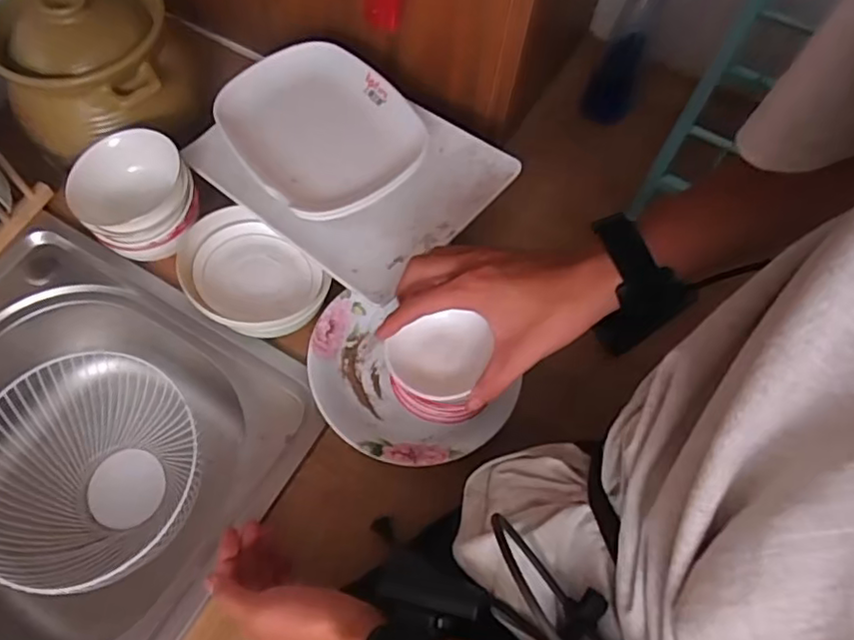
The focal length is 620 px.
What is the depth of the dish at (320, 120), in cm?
58.4
